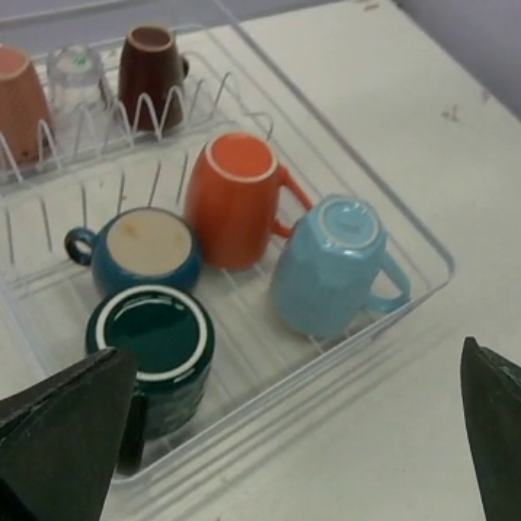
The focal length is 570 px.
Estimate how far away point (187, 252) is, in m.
0.43
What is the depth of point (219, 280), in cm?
52.6
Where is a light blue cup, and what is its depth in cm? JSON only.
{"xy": [333, 256], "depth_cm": 41.3}
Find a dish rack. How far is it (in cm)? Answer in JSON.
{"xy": [104, 169], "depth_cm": 56.4}
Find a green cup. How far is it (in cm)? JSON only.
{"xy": [156, 322], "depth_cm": 37.1}
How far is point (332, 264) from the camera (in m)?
0.42
